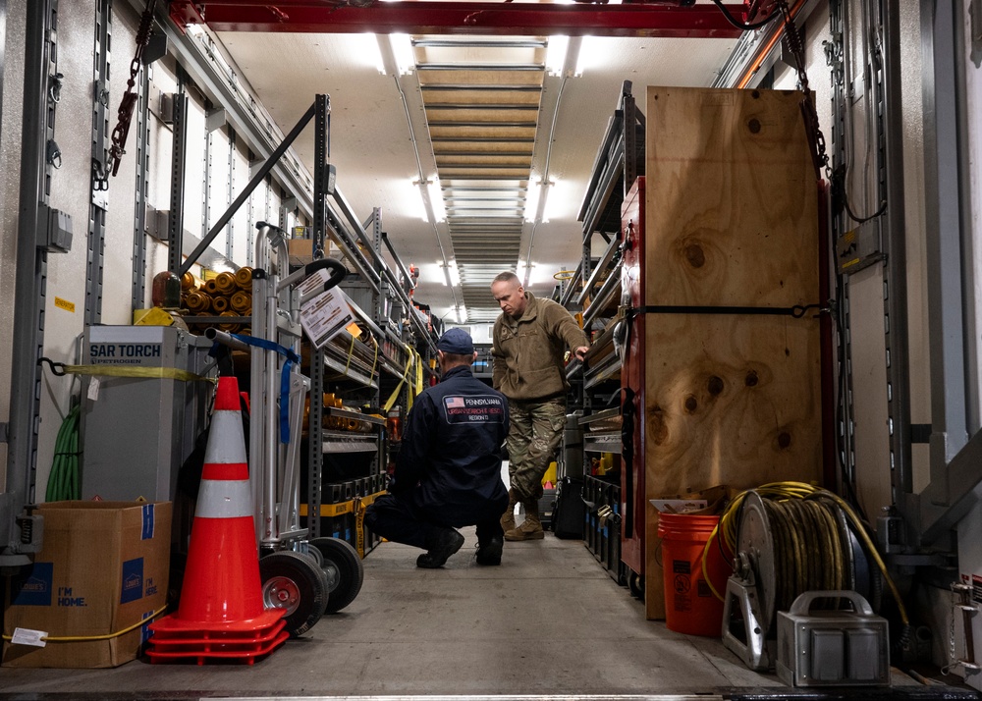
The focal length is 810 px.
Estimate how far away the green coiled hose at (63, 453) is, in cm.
310.9
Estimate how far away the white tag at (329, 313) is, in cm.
372.1
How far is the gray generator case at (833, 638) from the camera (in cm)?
235.7
